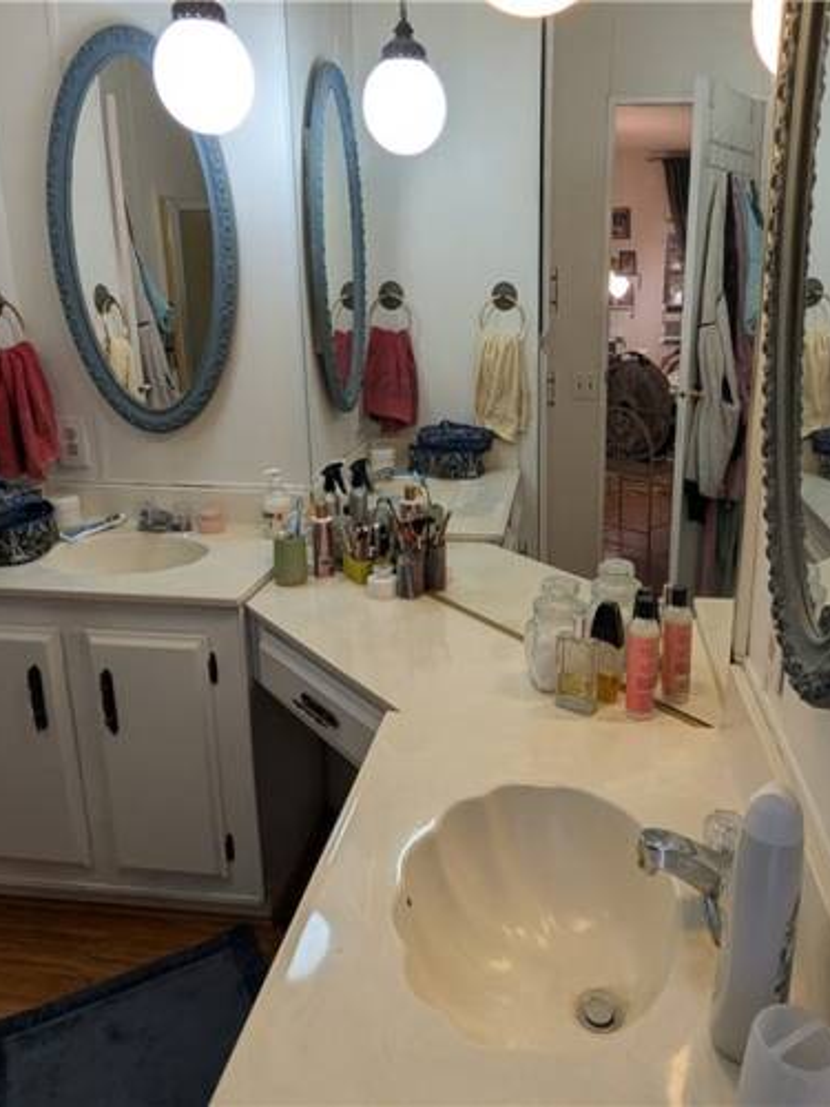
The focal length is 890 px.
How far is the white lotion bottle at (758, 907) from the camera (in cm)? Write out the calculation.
Endpoints: (770, 785), (737, 1064)
True size ≈ 23.2 cm
Apparent size = sqrt((770 - 737)^2 + (1064 - 785)^2) = 281 px
Distance from the camera = focal length * true size / apparent size = 890 * 23.2 / 281 = 73.5 cm
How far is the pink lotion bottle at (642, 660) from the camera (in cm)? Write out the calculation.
Endpoints: (645, 587), (639, 717)
True size ≈ 20.0 cm
Apparent size = sqrt((645 - 639)^2 + (717 - 587)^2) = 130 px
Distance from the camera = focal length * true size / apparent size = 890 * 20.0 / 130 = 136.9 cm
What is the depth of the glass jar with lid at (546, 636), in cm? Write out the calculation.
Endpoints: (569, 575), (537, 691)
True size ≈ 20.2 cm
Apparent size = sqrt((569 - 537)^2 + (691 - 575)^2) = 120 px
Distance from the camera = focal length * true size / apparent size = 890 * 20.2 / 120 = 149.8 cm
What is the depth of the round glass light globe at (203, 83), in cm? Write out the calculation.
Endpoints: (203, 17), (203, 136)
True size ≈ 24.9 cm
Apparent size = 136 - 17 = 119 px
Distance from the camera = focal length * true size / apparent size = 890 * 24.9 / 119 = 186.2 cm
